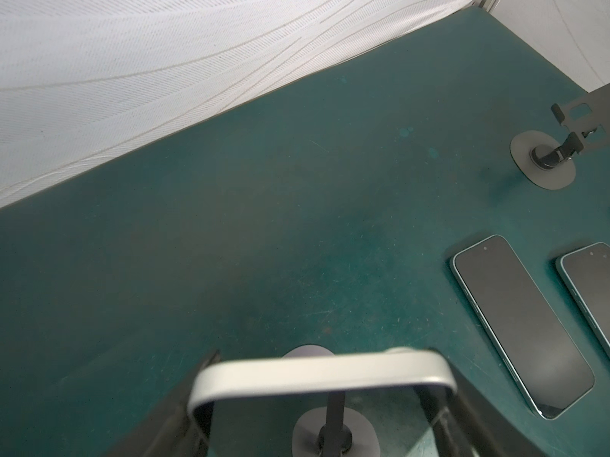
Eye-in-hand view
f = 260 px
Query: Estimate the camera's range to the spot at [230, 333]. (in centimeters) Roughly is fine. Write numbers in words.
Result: Twenty-three centimetres.
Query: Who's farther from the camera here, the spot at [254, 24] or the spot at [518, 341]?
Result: The spot at [254, 24].
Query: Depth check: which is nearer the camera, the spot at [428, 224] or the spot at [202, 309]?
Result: The spot at [202, 309].
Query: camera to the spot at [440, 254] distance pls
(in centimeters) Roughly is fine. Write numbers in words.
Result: Twenty-six centimetres.
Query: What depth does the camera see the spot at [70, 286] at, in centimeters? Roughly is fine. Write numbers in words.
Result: Twenty-three centimetres.
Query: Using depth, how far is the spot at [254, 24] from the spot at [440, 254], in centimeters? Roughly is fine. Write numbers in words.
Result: Twenty-nine centimetres.
